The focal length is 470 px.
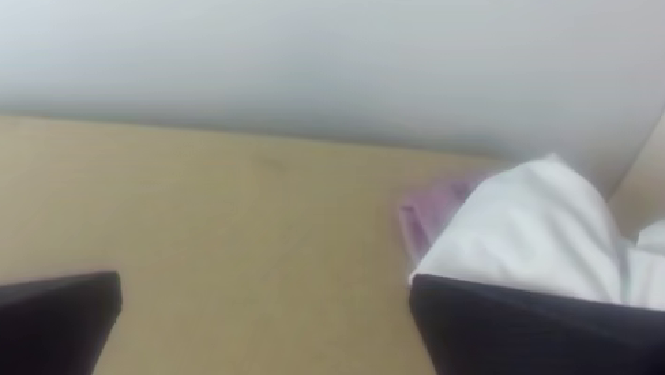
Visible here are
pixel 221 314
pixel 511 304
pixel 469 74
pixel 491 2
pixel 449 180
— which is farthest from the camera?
pixel 469 74

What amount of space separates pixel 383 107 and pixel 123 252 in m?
0.38

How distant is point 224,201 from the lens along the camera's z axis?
0.41 meters

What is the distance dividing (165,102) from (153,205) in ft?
0.75

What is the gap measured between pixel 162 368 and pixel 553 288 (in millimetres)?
285

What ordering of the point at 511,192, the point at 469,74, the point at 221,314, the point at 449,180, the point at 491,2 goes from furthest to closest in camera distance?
1. the point at 469,74
2. the point at 491,2
3. the point at 449,180
4. the point at 511,192
5. the point at 221,314

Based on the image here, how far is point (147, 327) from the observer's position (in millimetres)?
312

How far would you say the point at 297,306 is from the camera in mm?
349

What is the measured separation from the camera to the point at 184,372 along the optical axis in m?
0.29

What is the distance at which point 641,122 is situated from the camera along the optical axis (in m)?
0.65

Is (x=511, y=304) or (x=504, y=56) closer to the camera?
(x=511, y=304)

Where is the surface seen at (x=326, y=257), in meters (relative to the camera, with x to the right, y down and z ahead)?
(-0.005, 0.058, 0.387)

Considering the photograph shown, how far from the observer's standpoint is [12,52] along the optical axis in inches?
19.37

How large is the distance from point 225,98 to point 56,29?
237 mm

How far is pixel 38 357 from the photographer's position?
6.5 cm

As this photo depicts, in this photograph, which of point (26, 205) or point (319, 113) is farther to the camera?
point (319, 113)

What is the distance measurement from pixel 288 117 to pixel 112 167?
25.5 centimetres

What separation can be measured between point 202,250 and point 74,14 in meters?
0.34

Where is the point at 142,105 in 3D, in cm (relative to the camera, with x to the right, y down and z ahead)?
(-24.8, -10.7, 57.2)

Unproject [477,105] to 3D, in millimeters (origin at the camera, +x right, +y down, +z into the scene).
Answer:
(198, -108, 606)

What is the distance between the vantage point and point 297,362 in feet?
1.04

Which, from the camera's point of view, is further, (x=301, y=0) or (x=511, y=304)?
(x=301, y=0)

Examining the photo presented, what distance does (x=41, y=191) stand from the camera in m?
0.38
